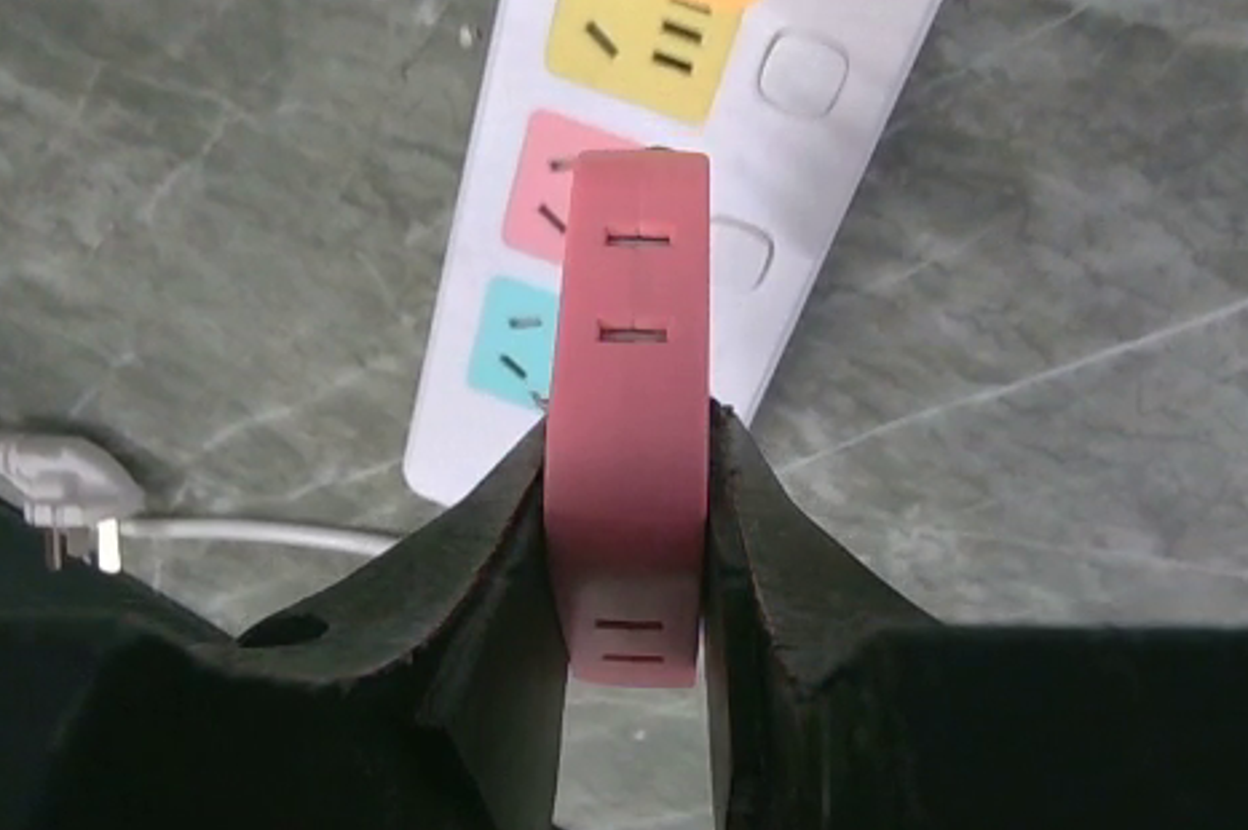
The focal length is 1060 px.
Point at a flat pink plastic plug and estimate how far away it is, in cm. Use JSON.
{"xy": [625, 354], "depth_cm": 11.0}
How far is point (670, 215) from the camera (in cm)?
12.0
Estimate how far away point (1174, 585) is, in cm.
28.3
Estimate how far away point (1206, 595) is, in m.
0.28
